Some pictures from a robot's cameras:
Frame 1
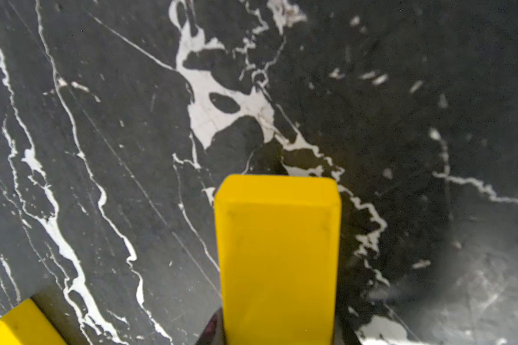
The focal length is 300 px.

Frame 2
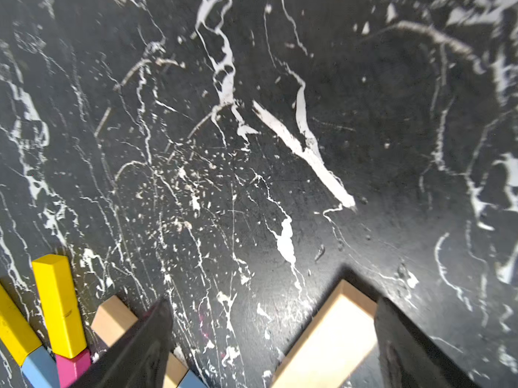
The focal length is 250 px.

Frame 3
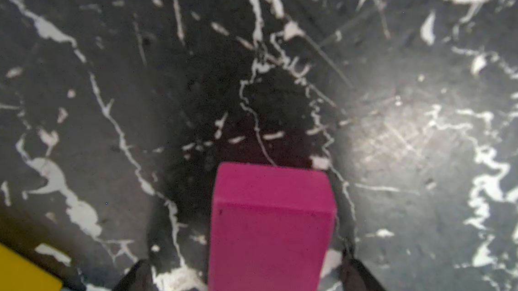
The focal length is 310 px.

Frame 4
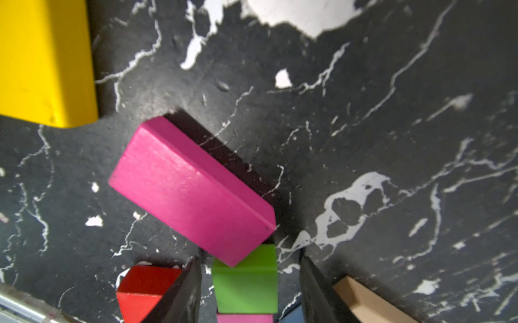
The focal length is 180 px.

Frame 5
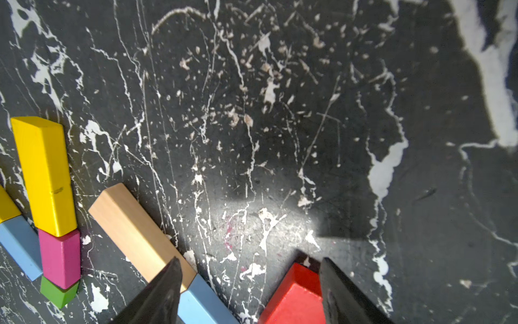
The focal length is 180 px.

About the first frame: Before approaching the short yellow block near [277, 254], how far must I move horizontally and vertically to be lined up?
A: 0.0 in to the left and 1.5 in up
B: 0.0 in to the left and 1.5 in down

A

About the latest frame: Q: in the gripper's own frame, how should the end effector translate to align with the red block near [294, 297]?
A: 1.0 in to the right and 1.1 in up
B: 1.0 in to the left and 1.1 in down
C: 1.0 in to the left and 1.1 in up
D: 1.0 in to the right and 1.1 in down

D

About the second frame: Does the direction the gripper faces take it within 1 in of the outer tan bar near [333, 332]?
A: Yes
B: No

B

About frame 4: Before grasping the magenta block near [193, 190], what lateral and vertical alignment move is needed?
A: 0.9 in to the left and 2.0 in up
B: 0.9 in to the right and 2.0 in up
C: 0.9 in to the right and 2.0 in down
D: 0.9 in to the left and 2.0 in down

A

